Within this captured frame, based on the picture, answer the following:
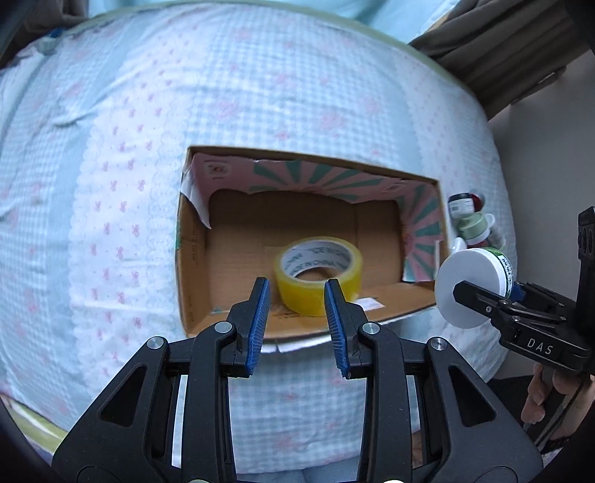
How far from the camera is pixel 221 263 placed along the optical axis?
259 mm

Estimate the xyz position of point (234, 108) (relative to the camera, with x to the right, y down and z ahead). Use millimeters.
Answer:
(-95, -176, 294)

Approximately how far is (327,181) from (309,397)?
0.972ft

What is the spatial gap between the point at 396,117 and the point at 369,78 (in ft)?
0.338

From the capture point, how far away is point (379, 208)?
0.335 metres

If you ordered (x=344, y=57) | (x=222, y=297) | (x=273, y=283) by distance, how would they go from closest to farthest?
(x=222, y=297) < (x=273, y=283) < (x=344, y=57)

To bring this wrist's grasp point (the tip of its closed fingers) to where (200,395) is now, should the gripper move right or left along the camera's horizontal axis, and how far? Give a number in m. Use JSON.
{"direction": "left", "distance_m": 0.026}

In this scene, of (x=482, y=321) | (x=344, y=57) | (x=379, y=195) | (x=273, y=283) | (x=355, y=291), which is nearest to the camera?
(x=482, y=321)

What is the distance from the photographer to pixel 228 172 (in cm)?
22.7

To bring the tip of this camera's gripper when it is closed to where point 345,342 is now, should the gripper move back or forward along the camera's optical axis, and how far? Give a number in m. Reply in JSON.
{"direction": "back", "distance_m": 0.057}

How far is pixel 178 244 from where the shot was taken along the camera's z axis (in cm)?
16.5

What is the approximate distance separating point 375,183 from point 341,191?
1.85 inches

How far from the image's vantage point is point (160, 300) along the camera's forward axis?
23.2 centimetres

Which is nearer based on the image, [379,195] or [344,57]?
[379,195]

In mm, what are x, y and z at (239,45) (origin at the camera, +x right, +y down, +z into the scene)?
(-109, -337, 311)

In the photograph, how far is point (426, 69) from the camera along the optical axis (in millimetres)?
459

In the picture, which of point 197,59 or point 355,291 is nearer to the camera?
point 355,291

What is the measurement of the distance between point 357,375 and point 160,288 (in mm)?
253

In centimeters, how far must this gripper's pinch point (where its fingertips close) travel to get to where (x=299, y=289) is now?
8.6

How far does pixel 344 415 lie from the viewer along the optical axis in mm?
268

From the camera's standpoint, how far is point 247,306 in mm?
93

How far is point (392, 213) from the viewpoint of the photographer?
34.1cm

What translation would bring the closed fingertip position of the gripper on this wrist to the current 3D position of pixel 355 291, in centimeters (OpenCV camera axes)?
(6.1, 3.2, 10.2)

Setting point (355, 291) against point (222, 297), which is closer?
point (355, 291)

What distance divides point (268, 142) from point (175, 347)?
28.6cm

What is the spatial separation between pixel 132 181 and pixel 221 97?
0.176 m

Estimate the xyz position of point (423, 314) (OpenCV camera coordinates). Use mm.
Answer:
(219, 151, 340)
